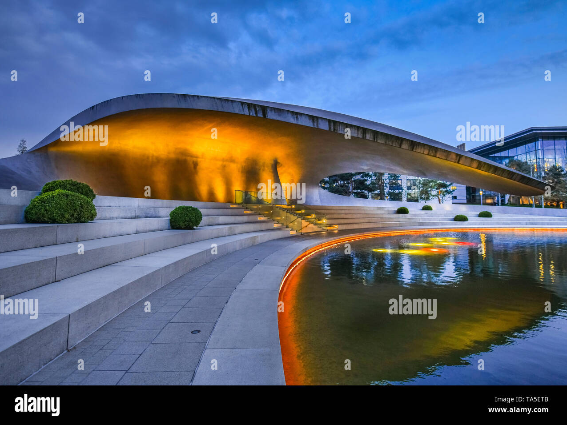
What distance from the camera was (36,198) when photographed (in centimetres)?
465

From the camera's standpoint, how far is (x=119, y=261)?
4743 millimetres

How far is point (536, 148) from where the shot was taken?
4546cm

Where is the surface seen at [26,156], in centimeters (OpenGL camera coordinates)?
(-1775, 390, -1848)

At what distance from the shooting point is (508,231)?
64.1 feet

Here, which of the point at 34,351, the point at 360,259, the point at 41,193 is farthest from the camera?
the point at 360,259

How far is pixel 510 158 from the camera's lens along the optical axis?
167 feet

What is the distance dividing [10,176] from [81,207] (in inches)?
802

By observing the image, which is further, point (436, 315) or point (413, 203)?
point (413, 203)

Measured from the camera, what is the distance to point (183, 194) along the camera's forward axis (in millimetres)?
16918

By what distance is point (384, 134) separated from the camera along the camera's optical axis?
11329mm

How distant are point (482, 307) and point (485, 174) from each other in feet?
41.8

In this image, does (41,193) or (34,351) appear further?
(41,193)

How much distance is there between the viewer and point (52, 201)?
4.67 meters

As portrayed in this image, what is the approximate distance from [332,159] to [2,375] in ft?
58.9

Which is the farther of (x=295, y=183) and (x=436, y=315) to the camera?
(x=295, y=183)

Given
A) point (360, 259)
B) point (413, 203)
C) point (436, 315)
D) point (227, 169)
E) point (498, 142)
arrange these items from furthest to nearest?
point (498, 142) → point (413, 203) → point (227, 169) → point (360, 259) → point (436, 315)

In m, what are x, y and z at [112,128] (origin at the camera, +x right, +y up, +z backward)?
(-7.87, 3.87, -12.33)

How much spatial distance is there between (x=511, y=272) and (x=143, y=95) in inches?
505

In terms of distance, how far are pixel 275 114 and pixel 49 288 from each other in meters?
9.59

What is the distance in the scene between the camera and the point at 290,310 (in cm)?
397

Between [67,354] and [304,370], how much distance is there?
216 cm
